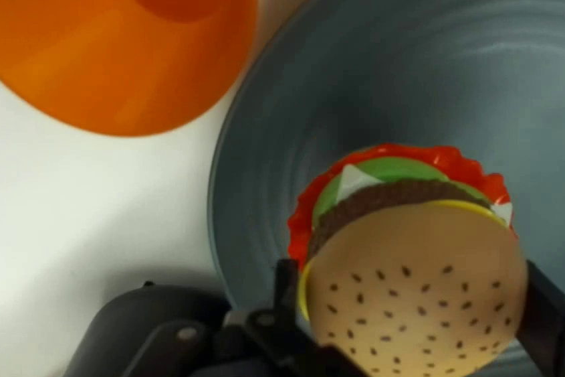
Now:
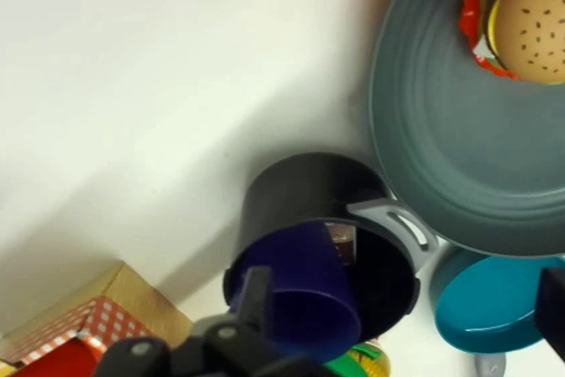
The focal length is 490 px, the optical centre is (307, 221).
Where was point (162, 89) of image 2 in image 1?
out of view
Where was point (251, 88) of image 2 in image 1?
[89, 205]
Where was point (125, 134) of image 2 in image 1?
out of view
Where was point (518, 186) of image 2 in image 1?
hidden
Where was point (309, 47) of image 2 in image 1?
[155, 164]
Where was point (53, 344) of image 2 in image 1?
out of view
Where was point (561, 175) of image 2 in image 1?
hidden
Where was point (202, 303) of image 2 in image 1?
out of view
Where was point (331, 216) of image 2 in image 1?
out of view
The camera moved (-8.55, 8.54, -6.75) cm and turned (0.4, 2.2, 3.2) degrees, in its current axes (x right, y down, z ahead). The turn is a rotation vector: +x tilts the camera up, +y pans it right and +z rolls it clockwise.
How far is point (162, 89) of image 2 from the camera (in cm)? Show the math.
Match in image 1: out of view, so can't triangulate
Estimated depth ≈ 31.1 cm
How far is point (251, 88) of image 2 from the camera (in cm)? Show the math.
Match in image 1: (89, 205)
Lens distortion: small
With the camera's turn undone = (89, 205) rotated by (-0.4, -2.2, -3.2) degrees = (66, 221)
Disparity in x = 66 − 251 = -185 px
Pixels from centre = 66 − 307 = -241 px
Depth = (focal length × move right − pixels from centre × move ahead) ÷ disparity = (490 × (-8.55) − (-241) × (-6.75)) ÷ (-185) = (-4189.5 − 1626.75) ÷ (-185) = -5816.25 ÷ (-185) = 31.4 cm
